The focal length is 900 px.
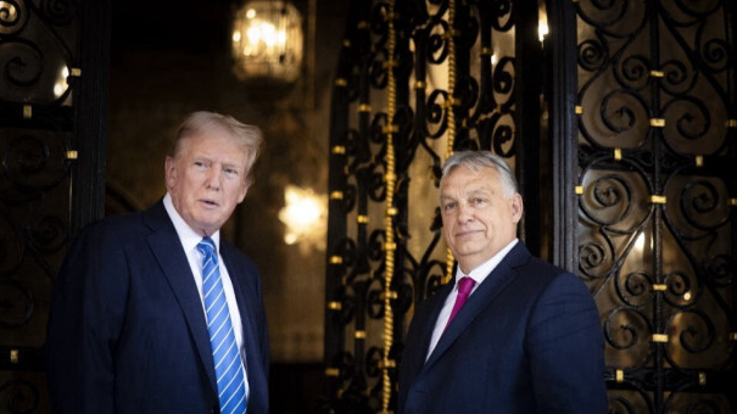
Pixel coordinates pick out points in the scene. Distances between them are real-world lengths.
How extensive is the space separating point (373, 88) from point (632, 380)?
277 centimetres

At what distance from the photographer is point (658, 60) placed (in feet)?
12.4

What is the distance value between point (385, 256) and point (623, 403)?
1.77 metres

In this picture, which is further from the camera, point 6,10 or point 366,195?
point 366,195

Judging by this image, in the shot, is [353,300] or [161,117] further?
[161,117]

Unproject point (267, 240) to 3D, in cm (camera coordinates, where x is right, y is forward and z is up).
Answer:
(-79, 697, -26)

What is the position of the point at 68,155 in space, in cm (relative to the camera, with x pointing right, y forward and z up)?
(-113, 340, 20)

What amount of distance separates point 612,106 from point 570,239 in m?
0.65

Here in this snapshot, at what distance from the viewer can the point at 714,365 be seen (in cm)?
369

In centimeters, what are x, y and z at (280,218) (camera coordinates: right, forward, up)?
(-68, 693, -9)

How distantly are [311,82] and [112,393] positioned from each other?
189 inches

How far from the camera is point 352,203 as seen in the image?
5562mm

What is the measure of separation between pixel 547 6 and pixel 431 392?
5.95 ft

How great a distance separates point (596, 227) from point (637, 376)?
613 millimetres

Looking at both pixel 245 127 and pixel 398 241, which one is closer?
pixel 245 127

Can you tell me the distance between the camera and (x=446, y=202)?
2.73 m

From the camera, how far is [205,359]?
2576 millimetres

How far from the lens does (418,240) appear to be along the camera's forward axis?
4926 mm

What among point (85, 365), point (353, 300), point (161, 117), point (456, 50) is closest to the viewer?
point (85, 365)

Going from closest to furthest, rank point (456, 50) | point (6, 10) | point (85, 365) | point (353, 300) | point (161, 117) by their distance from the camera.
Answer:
1. point (85, 365)
2. point (6, 10)
3. point (456, 50)
4. point (353, 300)
5. point (161, 117)

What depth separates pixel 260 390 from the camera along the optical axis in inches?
109

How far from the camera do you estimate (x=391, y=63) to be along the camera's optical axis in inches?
200

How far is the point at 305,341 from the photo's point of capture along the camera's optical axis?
6904 mm
